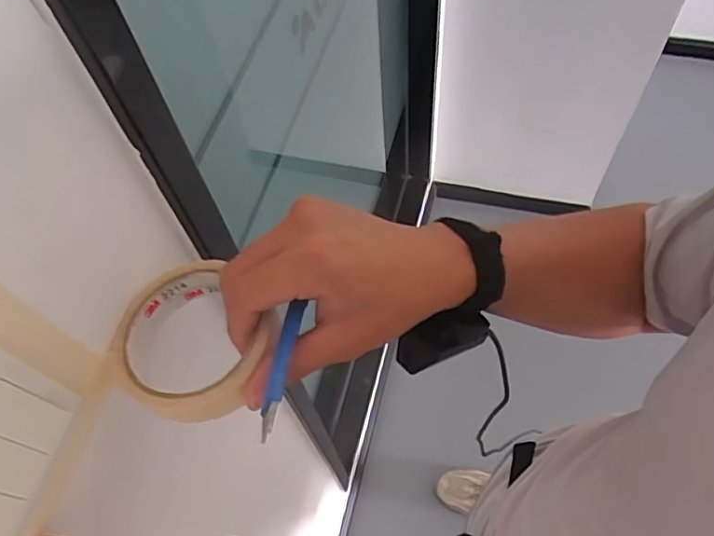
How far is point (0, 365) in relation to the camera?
0.810 ft

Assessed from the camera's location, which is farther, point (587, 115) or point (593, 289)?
point (587, 115)

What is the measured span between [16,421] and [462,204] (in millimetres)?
1965

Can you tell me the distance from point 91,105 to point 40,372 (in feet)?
0.430

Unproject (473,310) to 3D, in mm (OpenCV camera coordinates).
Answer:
(75, 28, 354)

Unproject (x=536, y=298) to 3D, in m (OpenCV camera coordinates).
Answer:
(0.135, 0.024, 0.417)

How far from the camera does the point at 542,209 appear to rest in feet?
6.536

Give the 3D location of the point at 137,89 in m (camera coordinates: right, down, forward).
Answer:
(-0.112, -0.091, 0.301)

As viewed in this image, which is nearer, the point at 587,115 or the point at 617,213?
the point at 617,213

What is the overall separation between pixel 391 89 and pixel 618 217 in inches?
52.58

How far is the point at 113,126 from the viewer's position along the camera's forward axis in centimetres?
30.1

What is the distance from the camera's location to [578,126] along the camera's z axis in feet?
5.491

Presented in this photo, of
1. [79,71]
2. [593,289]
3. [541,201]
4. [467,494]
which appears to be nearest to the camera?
[79,71]

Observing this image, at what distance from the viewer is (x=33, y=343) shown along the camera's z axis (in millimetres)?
267

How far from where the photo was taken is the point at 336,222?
30.5 centimetres

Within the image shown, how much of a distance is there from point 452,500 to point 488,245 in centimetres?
126.8

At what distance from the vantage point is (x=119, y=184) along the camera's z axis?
0.320 metres

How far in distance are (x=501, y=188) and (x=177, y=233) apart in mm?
1741

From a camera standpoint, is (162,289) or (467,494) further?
(467,494)

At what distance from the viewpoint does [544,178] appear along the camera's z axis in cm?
188.9

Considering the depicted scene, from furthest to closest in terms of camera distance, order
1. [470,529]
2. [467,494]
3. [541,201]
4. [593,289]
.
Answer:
[541,201] → [467,494] → [470,529] → [593,289]

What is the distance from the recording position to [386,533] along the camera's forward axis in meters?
1.327

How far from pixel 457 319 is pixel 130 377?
196 millimetres
